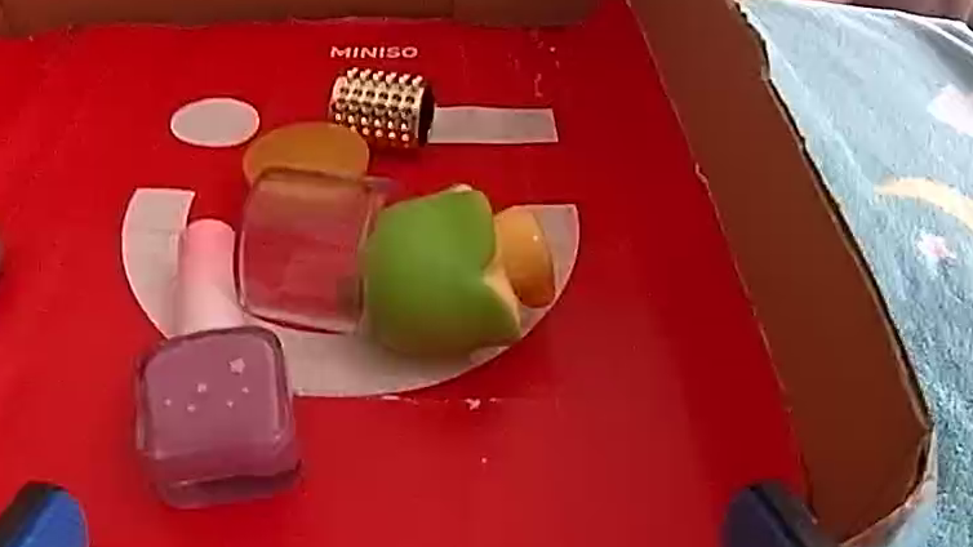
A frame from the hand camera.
If the arm must approach the pink nail polish bottle seen at (213, 401) from the side without crossing over the green cap seen at (436, 272) in the image, should it come from the right or left?

Left

In a pixel editor, which arrow, right or left, would you hold to drag a marker placed on the pink nail polish bottle seen at (213, 401) over to the gold studded cylinder seen at (381, 107)?

Right

If they were exactly equal in size, which would fill more of the frame: the gold studded cylinder seen at (381, 107) or the pink nail polish bottle seen at (213, 401)?

The pink nail polish bottle

